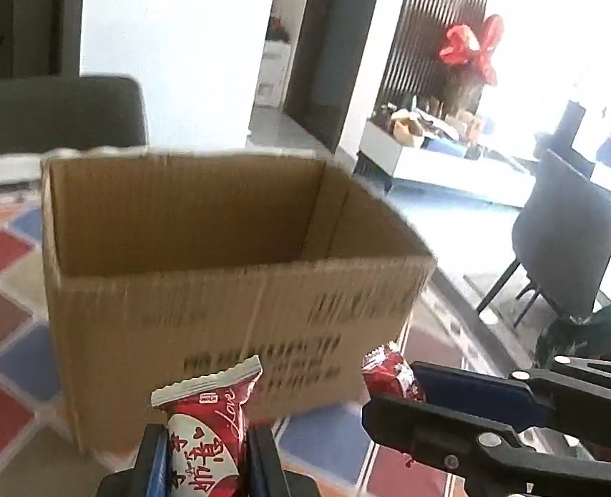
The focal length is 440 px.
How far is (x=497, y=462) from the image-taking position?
0.345 feet

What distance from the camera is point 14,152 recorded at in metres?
0.583

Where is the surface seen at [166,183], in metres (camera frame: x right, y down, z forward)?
(-0.101, -0.050, 0.315)

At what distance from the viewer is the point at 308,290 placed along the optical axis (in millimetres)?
234

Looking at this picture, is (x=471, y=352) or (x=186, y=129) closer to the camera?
(x=471, y=352)

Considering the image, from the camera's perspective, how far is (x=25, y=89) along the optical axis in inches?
22.74

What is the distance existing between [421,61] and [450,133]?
0.485m

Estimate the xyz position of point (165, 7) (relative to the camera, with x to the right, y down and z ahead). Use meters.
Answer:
(-0.383, -0.775, 1.187)

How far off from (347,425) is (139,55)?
1306 millimetres

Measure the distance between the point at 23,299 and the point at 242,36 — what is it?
128.0 centimetres

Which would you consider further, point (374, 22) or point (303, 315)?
point (374, 22)

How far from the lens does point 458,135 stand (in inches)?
104.71

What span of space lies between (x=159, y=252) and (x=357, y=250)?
16.2 cm

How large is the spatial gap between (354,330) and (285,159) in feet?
0.502

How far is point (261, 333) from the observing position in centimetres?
23.9

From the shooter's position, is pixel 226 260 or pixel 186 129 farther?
pixel 186 129

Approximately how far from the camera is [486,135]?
308.5 cm

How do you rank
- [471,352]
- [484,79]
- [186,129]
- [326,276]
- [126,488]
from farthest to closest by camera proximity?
[484,79] > [186,129] > [471,352] > [326,276] > [126,488]

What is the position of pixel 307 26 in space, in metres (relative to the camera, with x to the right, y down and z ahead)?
(0.104, -1.848, 3.339)

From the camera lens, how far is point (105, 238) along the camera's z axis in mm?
314

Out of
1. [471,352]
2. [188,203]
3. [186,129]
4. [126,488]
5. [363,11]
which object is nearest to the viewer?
[126,488]

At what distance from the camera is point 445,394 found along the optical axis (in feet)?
0.495

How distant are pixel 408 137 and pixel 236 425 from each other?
8.025 ft
